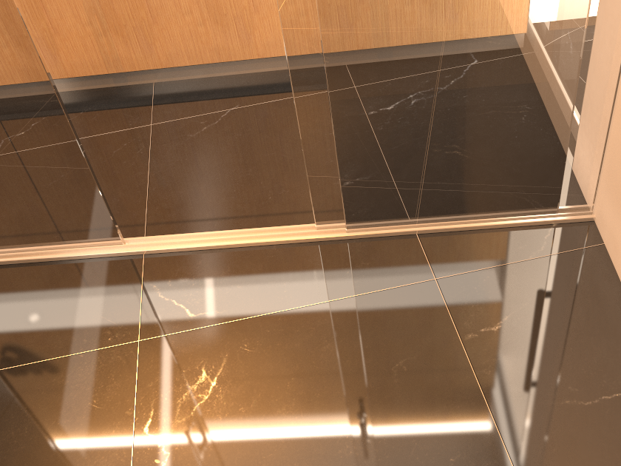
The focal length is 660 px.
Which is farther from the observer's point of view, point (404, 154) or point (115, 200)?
point (115, 200)

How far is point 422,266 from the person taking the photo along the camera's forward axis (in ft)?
7.34

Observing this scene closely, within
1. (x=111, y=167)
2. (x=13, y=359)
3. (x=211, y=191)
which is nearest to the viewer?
(x=13, y=359)

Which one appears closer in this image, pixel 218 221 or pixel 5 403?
pixel 5 403

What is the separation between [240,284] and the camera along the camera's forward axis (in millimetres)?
2291

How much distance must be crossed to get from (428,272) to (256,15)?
5.34 ft

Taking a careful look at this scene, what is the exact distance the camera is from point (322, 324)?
6.93 feet

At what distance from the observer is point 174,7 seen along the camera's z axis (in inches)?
123

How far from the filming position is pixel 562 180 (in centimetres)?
219

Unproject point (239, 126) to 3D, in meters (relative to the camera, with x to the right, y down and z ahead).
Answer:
(-0.33, -0.50, 3.04)

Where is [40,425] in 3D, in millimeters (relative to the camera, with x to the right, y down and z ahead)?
(-803, 572, 1974)

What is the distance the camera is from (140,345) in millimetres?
2151

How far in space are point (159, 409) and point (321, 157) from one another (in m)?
0.94

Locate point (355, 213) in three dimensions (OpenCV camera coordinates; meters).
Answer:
(0.16, -0.07, 2.32)

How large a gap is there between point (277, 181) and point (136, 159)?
705 mm

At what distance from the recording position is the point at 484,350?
1.95 m

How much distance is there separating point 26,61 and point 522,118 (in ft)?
5.01

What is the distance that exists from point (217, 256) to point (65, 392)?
0.69 metres

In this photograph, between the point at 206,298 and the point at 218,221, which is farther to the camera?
the point at 218,221

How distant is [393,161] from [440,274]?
1.35ft

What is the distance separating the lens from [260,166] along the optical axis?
2789mm

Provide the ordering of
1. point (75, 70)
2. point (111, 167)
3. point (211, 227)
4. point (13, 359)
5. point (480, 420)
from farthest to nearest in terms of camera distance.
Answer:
point (75, 70)
point (111, 167)
point (211, 227)
point (13, 359)
point (480, 420)

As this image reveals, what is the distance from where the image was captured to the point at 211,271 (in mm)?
2361
